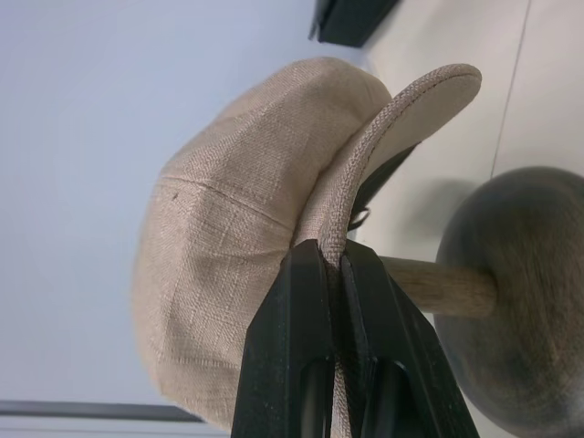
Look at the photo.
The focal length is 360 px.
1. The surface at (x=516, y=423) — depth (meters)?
approximately 0.195 meters
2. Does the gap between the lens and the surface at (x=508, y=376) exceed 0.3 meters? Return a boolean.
false
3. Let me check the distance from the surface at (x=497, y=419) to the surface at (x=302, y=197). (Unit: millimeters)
approximately 193 millimeters
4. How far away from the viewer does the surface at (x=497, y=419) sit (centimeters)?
approximately 21.1 centimeters
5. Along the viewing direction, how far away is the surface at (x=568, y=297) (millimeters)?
approximately 167 millimeters
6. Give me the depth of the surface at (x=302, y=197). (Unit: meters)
approximately 0.125 meters
